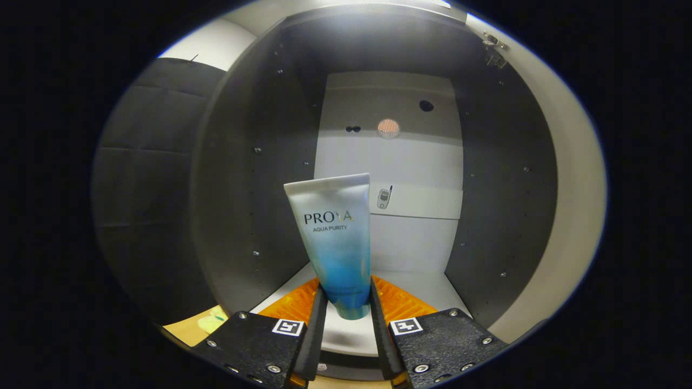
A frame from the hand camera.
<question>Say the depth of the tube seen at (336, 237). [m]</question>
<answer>0.094 m.</answer>
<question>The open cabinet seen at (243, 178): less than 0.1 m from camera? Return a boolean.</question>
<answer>False</answer>
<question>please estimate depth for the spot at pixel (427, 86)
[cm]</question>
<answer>34.6 cm.</answer>
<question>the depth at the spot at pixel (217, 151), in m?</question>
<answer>0.146 m.</answer>
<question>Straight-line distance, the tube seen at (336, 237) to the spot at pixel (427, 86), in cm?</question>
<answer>50.1 cm.</answer>
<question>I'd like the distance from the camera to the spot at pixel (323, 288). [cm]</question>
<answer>11.8 cm.</answer>
